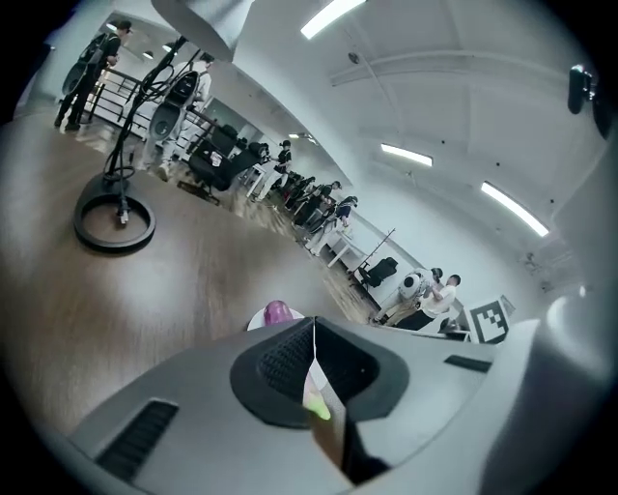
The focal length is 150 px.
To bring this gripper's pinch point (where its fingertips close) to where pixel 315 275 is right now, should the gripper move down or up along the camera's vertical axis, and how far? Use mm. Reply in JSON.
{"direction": "down", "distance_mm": 47}

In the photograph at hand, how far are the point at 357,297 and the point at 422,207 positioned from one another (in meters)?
2.751

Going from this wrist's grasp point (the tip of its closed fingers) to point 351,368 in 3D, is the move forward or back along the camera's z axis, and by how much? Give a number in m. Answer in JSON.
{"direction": "back", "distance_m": 0.041}

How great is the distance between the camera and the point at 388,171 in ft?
12.431

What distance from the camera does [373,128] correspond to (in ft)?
9.609

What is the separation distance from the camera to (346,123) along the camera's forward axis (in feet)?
10.350

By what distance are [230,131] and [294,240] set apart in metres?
2.518

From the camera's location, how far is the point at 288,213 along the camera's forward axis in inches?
188.38

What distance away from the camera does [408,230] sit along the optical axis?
320.6 centimetres

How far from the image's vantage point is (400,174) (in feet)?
11.516

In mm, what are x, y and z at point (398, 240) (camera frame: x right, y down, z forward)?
(2162, -160, 3312)

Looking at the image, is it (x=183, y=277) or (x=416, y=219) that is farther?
(x=416, y=219)

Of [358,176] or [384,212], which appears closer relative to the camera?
[384,212]

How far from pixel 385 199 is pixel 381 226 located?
0.824 m

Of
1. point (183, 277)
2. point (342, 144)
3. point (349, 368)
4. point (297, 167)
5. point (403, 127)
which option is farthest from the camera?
point (297, 167)

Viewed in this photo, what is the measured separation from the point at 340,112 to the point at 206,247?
4443 mm

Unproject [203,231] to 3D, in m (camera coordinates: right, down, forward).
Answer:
(-0.237, -0.033, 0.280)

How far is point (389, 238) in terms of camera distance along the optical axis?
3466 mm

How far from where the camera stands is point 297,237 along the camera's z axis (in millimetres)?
3462

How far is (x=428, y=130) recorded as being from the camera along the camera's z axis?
188.3 centimetres

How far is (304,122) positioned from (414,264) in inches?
166.62

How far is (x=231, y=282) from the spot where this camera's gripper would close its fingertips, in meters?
0.196

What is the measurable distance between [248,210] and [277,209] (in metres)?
1.677

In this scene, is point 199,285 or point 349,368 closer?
point 349,368

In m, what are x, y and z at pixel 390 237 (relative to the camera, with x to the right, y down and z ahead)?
(2.021, -0.237, 3.448)

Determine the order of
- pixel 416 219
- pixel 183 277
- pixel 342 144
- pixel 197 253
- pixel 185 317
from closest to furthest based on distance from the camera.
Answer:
pixel 185 317 < pixel 183 277 < pixel 197 253 < pixel 416 219 < pixel 342 144

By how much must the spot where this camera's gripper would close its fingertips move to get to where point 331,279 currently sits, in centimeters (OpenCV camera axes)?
(38.5, 58.0, 261.7)
